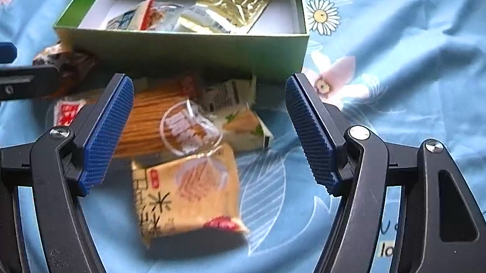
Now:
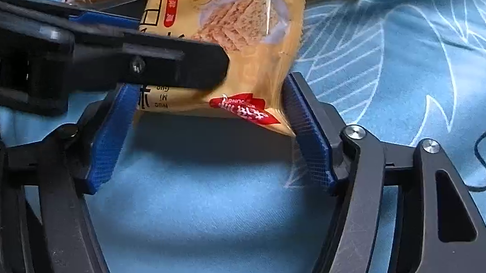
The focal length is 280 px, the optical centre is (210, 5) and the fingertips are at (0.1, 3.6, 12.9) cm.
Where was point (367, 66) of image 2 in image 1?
[277, 187]
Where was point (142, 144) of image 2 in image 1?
[153, 254]
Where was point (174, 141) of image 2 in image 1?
[173, 249]
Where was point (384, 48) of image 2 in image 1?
[285, 175]
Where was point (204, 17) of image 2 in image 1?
[178, 180]
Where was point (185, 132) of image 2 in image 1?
[179, 242]
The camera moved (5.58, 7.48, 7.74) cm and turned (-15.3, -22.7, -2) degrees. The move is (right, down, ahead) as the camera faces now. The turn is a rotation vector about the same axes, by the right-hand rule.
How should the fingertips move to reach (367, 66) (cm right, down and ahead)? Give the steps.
Match in image 1: (277, 187)
Lens distortion: too large to triangulate
Estimated depth ≈ 11.0 cm
Right of the camera ≈ 7.1 cm
Down from the camera ≈ 2.8 cm
From the fingertips = (right, down, depth) − fingertips = (7.1, 2.8, 11.0) − (0.1, 3.6, 12.9) = (7.0, -0.8, -1.9) cm
Would closing now pinch that exact spot? no
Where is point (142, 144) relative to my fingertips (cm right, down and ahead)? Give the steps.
Match in image 1: (153, 254)
Lens distortion: too large to triangulate
Estimated depth ≈ 12.1 cm
Right of the camera ≈ -3.3 cm
Down from the camera ≈ 6.8 cm
From the fingertips = (right, down, depth) − fingertips = (-3.3, 6.8, 12.1) − (0.1, 3.6, 12.9) = (-3.4, 3.2, -0.8) cm
Would closing now pinch that exact spot? no
